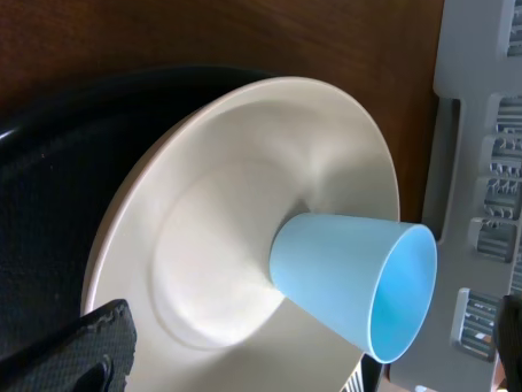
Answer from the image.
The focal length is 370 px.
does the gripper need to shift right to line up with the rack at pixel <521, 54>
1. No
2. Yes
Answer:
2. Yes
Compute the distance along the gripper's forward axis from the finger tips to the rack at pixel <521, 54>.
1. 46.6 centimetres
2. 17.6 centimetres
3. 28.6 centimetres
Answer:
3. 28.6 centimetres
